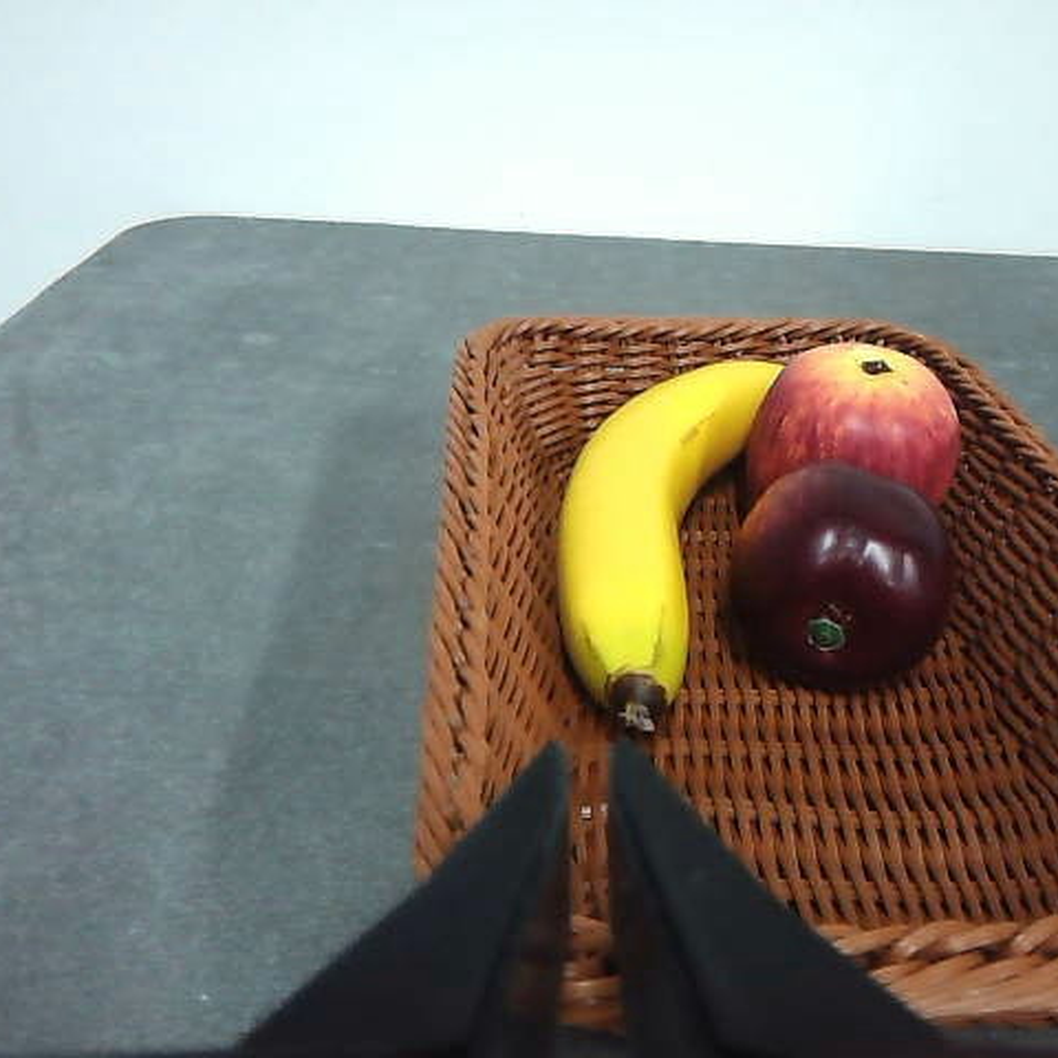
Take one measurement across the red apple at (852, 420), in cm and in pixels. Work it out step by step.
Real size ~ 6.5 cm
Opposite edges: (758, 416), (960, 426)
Size in pixels = sqrt((960 - 758)**2 + (426 - 416)**2) = 202 px
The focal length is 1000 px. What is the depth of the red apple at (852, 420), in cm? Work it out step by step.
Depth = focal length * real size / size in pixels = 1000 * 6.5 / 202 = 32.2 cm
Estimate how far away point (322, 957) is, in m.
0.227
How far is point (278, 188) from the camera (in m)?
0.685
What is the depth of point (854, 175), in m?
0.693
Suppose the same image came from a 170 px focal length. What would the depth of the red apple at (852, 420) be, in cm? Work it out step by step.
Depth = focal length * real size / size in pixels = 170 * 6.5 / 202 = 5.5 cm
